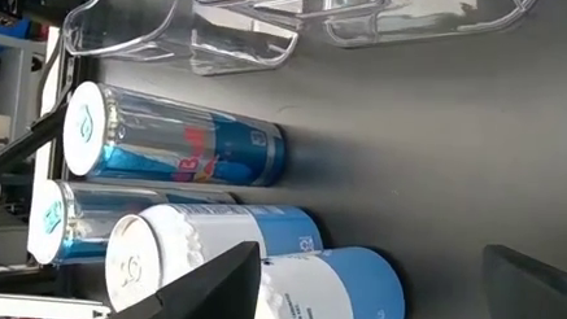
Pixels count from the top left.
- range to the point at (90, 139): 24.3 cm
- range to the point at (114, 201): 28.3 cm
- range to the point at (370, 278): 22.4 cm
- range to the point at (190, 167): 27.0 cm
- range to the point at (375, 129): 26.9 cm
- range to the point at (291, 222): 27.2 cm
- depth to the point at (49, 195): 27.5 cm
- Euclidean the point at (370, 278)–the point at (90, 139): 17.2 cm
